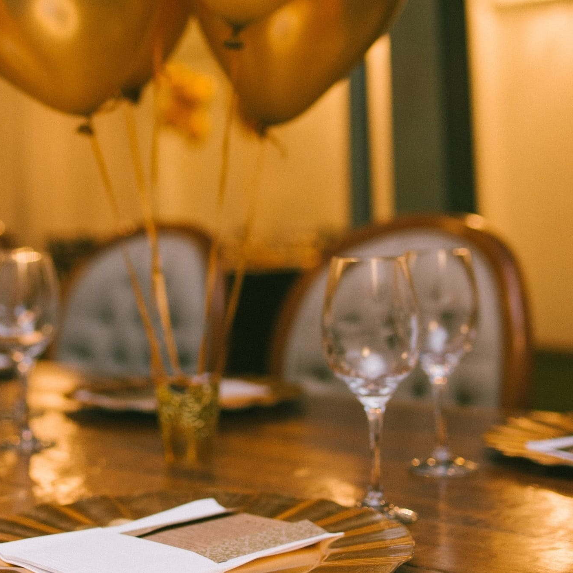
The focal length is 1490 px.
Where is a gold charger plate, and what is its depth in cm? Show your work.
Location: (146, 401)
Opposite edges: (67, 396), (299, 394)
Span in the image = sqrt((299 - 67)**2 + (396 - 394)**2) = 232 px
Real span ~ 32.4 cm
Distance from the camera = focal length * real span / span in the image = 1490 * 32.4 / 232 = 208.1 cm
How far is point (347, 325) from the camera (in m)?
1.53
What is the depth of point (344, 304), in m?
1.52
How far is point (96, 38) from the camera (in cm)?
172.3
